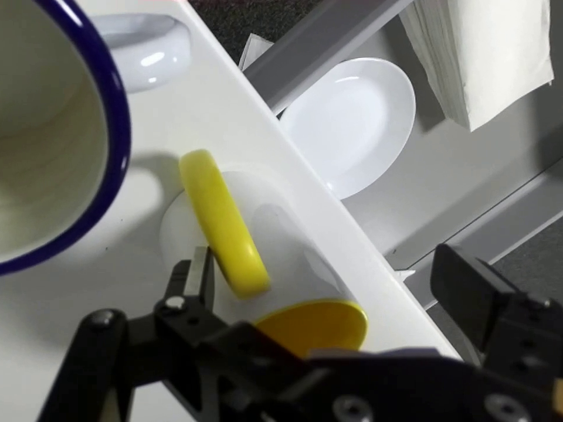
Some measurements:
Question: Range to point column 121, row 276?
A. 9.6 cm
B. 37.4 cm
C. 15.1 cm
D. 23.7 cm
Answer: D

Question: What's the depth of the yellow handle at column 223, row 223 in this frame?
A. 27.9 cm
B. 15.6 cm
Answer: B

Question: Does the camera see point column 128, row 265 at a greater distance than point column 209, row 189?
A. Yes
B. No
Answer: A

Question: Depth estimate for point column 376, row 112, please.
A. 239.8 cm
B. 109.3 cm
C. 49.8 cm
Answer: C

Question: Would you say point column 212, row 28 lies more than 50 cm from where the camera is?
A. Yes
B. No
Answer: A

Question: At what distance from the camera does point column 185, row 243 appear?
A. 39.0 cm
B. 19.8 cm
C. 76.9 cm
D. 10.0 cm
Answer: B

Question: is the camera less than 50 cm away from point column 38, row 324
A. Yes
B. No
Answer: A

